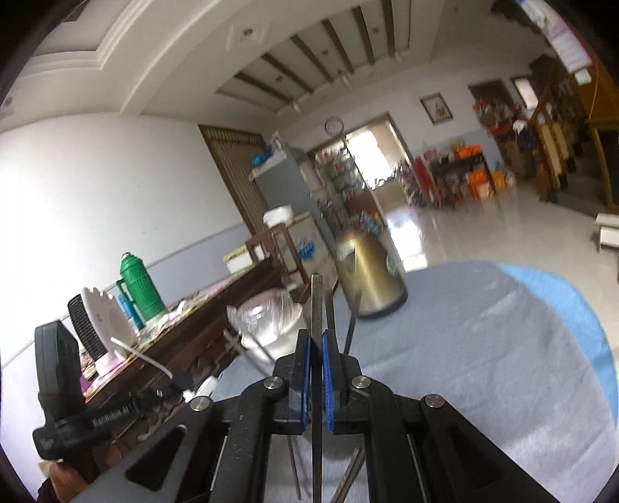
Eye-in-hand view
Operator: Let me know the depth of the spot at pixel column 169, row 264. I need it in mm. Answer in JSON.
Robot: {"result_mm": 1712}
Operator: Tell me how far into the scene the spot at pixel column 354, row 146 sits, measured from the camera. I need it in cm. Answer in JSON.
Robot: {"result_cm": 440.6}
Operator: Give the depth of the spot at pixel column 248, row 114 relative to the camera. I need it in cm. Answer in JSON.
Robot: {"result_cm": 312.0}
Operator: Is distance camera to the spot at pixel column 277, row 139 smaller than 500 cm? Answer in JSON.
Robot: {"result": true}
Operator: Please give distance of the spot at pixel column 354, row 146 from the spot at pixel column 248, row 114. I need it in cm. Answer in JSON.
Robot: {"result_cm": 229.4}
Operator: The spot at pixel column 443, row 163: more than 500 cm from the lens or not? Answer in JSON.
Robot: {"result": false}
